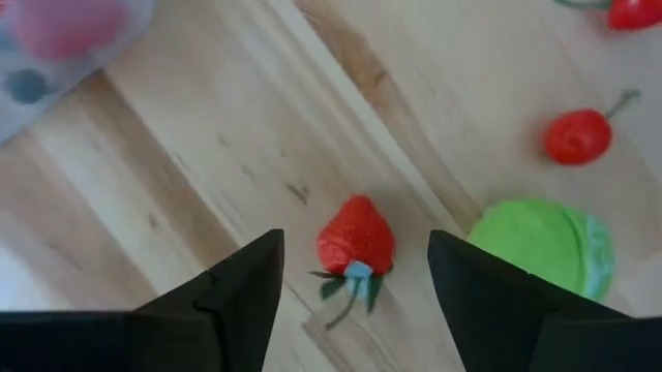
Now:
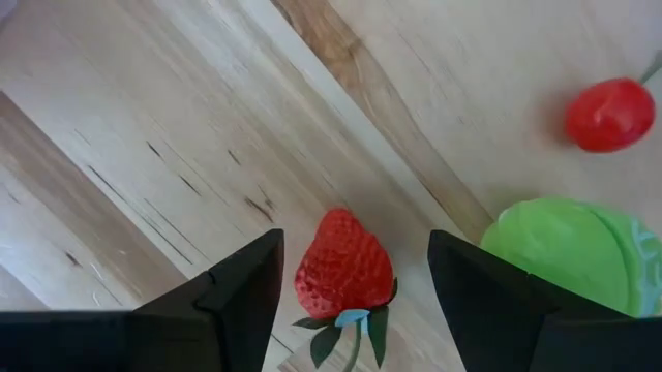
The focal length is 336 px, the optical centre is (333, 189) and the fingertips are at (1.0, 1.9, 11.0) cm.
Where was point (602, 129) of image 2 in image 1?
[570, 147]
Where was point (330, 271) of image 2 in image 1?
[346, 235]
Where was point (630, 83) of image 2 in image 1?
[593, 113]
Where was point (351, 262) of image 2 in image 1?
[363, 232]
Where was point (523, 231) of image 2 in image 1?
[505, 225]
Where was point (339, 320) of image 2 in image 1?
[347, 271]
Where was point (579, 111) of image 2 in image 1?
[554, 132]
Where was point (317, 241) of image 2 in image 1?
[339, 215]
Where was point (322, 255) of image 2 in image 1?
[341, 225]
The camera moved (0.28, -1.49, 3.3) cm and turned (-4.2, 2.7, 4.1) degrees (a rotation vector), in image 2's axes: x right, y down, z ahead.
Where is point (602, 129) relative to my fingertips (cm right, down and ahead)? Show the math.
Same point in image 1: (570, 147)
Lens distortion: small
Corrected for the turn = (570, 147) rotated by (4.2, -2.7, -4.1) degrees = (546, 107)
Disparity in x = 546 - 602 = -56 px
Pixels from centre = 546 - 333 = 213 px
Depth = (focal length * move right - pixels from centre * move ahead) / disparity = (336 * 0.28 - 213 * 3.3) / (-56) = (94.08 - 702.9) / (-56) = -608.82 / (-56) = 10.9 cm
Right of the camera = (x - centre x) * depth / focal length = (602 - 333) * 10.9 / 336 = 8.7 cm
Down from the camera = (y - centre y) * depth / focal length = (129 - 189) * 10.9 / 336 = -1.9 cm
Offset = (right, down, depth) - fingertips = (8.7, -1.9, 10.9) - (1.0, 1.9, 11.0) = (7.7, -3.8, -0.1) cm
Would closing now pinch that exact spot? no
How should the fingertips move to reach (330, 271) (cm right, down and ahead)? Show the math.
Same point in image 1: (346, 235)
Lens distortion: small
Corrected for the turn = (346, 235) rotated by (4.2, -2.7, -4.1) degrees = (332, 210)
Disparity in y = 210 - 271 = -61 px
Pixels from centre = 210 - 189 = 21 px
Depth = (focal length * move down - pixels from centre * move ahead) / disparity = (336 * (-1.49) - 21 * 3.3) / (-61) = (-500.64 - 69.3) / (-61) = -569.94 / (-61) = 9.3 cm
Right of the camera = (x - centre x) * depth / focal length = (330 - 333) * 9.3 / 336 = -0.1 cm
Down from the camera = (y - centre y) * depth / focal length = (271 - 189) * 9.3 / 336 = 2.3 cm
Offset = (right, down, depth) - fingertips = (-0.1, 2.3, 9.3) - (1.0, 1.9, 11.0) = (-1.1, 0.4, -1.7) cm
Would closing now pinch that exact spot? yes
